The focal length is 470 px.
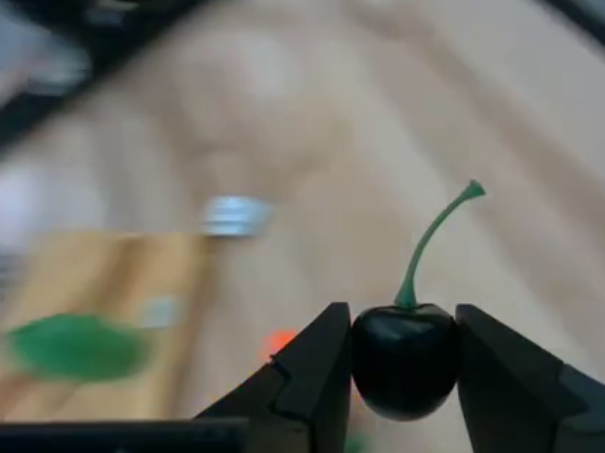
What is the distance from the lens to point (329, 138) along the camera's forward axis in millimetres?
391

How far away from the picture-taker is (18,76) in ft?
2.047

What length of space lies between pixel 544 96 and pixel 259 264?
24.4 cm

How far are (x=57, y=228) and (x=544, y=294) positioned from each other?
0.446 meters

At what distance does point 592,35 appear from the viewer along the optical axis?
326mm

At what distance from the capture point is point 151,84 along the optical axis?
0.532 metres

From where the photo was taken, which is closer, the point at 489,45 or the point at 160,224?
the point at 489,45

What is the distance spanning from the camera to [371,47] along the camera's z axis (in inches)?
16.40

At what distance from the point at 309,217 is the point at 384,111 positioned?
0.106m

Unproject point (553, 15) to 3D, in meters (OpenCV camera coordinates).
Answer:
(0.194, -0.165, 0.348)

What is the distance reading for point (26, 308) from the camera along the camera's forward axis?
41.9cm

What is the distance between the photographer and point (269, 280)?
14.02 inches

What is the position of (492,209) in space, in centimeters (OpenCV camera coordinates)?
(12.7, -1.1, 30.3)

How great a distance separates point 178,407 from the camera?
34.4 centimetres

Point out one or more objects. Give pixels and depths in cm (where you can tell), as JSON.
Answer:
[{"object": "dark cherry", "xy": [400, 362], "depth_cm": 9.3}, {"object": "green stem", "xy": [423, 244]}]

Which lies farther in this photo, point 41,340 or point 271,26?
point 271,26

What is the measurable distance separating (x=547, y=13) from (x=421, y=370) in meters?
0.364

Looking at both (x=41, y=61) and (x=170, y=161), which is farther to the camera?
(x=41, y=61)
